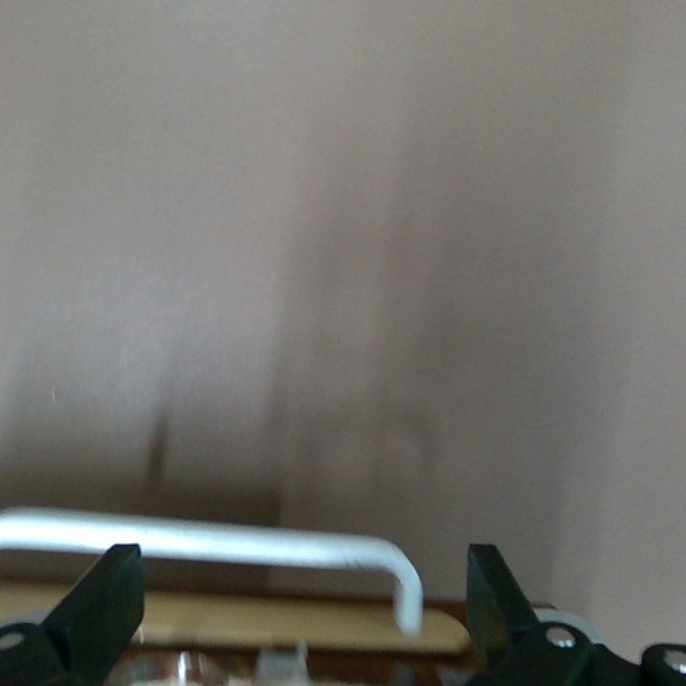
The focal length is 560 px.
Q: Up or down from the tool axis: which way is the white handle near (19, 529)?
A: Down.
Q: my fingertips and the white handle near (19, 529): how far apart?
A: Roughly 16.5 cm.
